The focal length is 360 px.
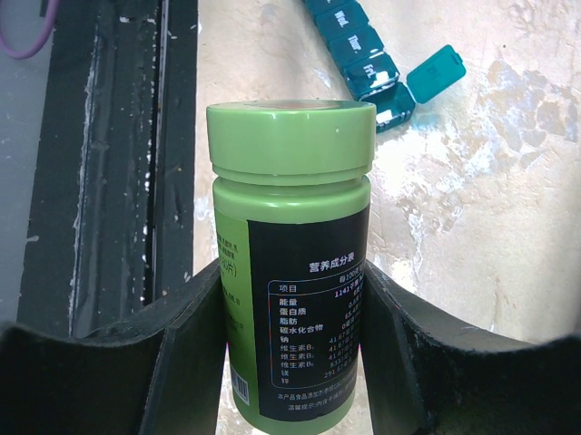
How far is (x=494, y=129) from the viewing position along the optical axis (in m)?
0.285

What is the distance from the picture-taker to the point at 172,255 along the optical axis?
0.300 metres

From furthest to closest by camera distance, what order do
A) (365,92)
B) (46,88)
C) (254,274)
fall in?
(46,88), (365,92), (254,274)

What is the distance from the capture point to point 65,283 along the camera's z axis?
0.977ft

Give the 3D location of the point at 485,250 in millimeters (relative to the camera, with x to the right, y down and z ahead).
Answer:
(141, 21, 267)

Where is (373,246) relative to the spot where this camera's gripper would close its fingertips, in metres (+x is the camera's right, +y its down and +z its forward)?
(0.060, 0.000, 0.129)

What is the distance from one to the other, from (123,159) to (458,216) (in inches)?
11.39

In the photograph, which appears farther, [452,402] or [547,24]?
[547,24]

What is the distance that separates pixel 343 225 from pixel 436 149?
22.3cm

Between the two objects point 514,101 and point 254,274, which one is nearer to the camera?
point 254,274

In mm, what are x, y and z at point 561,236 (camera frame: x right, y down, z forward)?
(196, 10, 262)

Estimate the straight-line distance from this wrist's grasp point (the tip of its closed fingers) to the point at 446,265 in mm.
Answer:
165

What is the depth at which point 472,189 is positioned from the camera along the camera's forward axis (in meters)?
0.278

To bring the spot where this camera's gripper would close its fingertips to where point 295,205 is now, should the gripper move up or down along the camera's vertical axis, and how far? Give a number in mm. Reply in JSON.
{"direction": "up", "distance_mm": 22}

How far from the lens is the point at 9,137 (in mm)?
336

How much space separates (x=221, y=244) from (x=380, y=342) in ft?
0.181

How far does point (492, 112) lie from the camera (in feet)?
0.946

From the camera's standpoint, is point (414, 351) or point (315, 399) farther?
point (315, 399)

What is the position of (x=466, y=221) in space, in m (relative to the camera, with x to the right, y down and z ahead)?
(0.129, -0.001, 0.273)

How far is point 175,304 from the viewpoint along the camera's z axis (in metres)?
0.094

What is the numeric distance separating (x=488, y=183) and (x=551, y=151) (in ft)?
0.180

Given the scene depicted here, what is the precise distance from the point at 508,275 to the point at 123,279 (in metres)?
0.302

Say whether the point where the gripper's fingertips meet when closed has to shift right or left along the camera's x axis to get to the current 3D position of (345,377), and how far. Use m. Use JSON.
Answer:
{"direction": "right", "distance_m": 0.018}

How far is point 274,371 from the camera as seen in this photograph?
0.368 feet

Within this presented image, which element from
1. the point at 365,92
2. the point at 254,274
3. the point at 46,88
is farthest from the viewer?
the point at 46,88

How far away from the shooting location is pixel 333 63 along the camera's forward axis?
317 millimetres

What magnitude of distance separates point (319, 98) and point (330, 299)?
0.245 m
